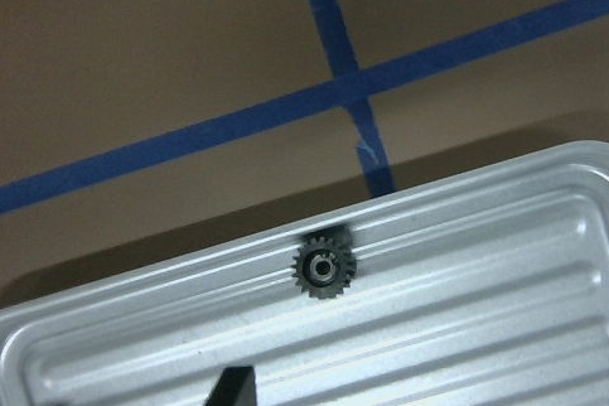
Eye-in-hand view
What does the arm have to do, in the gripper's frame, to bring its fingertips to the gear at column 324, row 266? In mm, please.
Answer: Left by 34 millimetres, up by 16 millimetres, forward by 51 millimetres.
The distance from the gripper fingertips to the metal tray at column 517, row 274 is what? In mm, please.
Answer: 67 millimetres.
